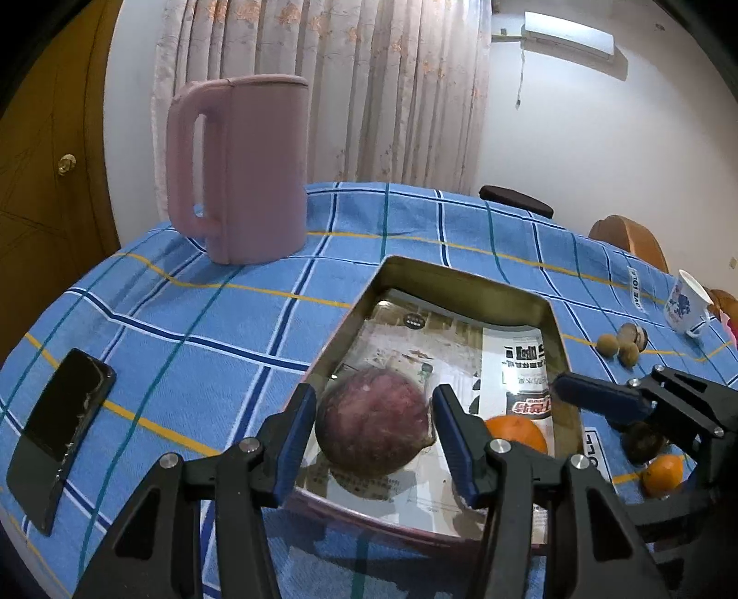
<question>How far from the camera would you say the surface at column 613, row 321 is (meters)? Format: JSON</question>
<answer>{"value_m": 0.281}</answer>
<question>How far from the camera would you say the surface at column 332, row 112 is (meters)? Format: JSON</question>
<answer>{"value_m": 0.948}</answer>
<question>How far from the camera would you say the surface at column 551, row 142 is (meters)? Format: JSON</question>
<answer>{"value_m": 1.739}</answer>
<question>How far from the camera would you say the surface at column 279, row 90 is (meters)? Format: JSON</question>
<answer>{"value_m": 0.203}</answer>
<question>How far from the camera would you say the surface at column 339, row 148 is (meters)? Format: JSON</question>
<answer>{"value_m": 1.065}</answer>
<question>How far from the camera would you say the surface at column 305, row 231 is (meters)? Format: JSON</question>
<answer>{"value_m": 0.351}</answer>
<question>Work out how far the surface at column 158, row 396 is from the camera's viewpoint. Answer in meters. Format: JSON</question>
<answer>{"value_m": 0.147}</answer>
